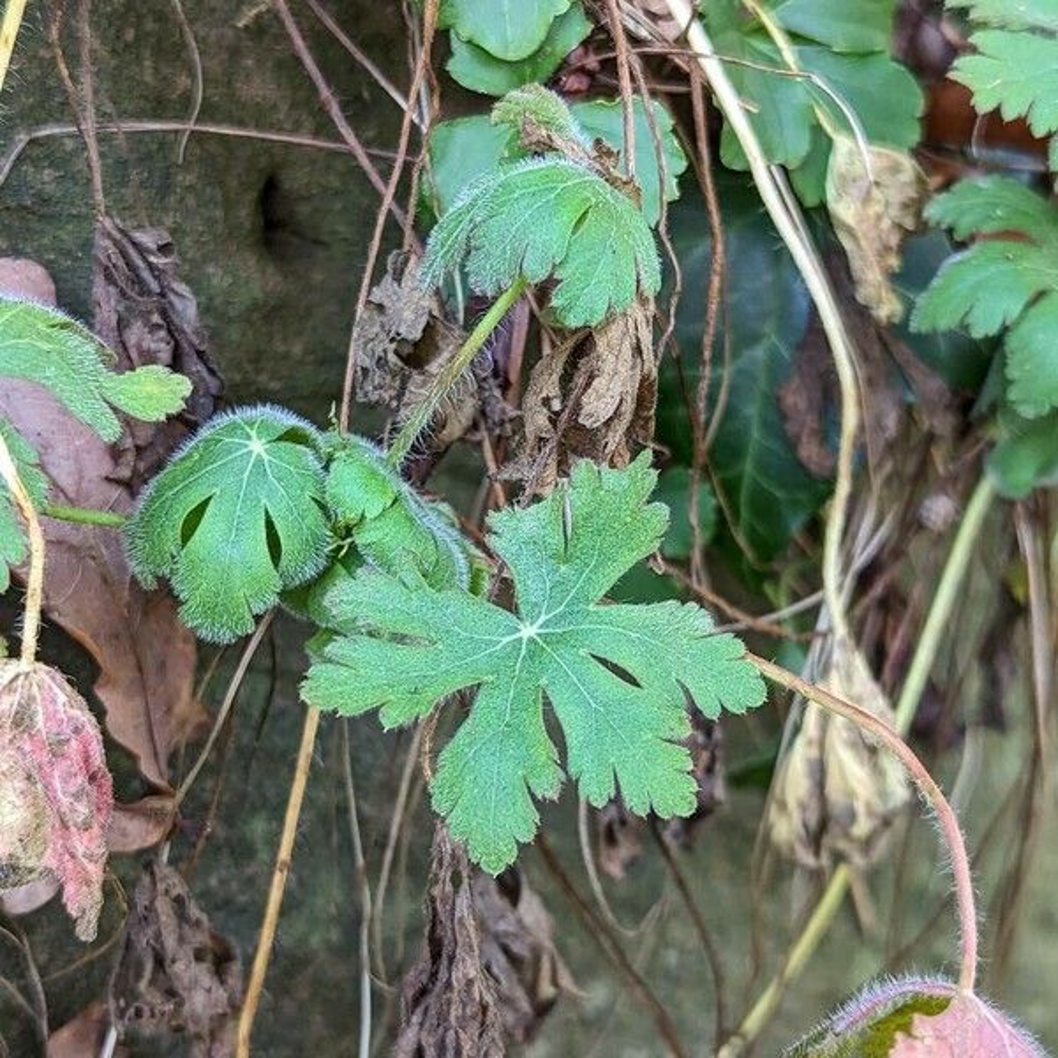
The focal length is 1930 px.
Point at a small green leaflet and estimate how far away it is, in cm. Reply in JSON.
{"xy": [540, 660], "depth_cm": 25.2}
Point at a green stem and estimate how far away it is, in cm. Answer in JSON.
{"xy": [901, 725], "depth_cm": 33.2}
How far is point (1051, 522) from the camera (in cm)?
33.1
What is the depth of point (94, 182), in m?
0.274
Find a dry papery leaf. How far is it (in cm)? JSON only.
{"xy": [149, 337], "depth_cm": 27.3}
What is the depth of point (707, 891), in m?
0.359
